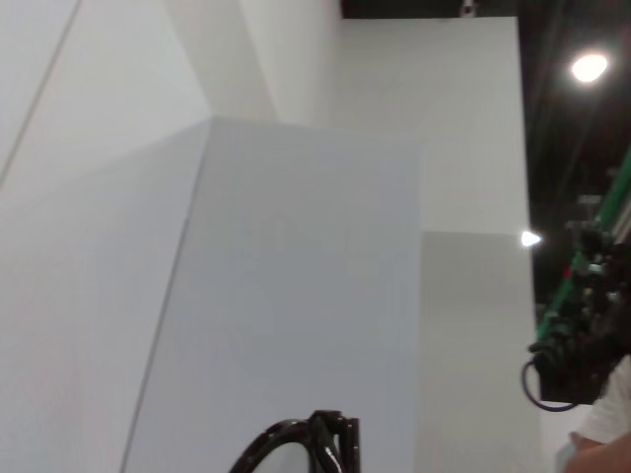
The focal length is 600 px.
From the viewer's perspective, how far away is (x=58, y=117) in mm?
645

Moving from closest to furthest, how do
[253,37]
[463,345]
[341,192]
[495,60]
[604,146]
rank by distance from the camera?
[341,192], [253,37], [463,345], [495,60], [604,146]

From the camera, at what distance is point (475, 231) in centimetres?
198.2

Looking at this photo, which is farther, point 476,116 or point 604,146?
point 604,146

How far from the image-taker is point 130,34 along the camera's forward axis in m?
0.784

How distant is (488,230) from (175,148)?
4.336 ft

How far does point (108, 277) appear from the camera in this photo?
76.2 cm

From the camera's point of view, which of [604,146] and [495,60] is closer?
[495,60]

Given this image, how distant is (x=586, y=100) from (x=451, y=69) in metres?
1.703

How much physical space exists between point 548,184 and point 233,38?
3531mm

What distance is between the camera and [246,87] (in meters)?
1.365

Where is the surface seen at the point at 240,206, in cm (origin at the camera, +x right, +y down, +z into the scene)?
(-11.5, -5.5, 99.8)

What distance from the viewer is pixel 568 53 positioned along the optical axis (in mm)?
3339

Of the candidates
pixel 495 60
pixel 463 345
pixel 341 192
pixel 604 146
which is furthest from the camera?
pixel 604 146

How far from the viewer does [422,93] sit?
228.5cm

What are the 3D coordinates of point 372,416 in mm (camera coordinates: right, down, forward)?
(88, 248, 841)

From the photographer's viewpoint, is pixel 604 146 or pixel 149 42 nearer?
pixel 149 42

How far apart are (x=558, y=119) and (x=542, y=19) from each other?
0.773m

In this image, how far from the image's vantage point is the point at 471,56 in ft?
7.706

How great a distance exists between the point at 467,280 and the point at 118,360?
133.4 centimetres

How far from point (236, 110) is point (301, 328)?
23.10 inches

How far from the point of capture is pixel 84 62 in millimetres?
686

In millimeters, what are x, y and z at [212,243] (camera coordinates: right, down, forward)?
(-155, 7, 966)
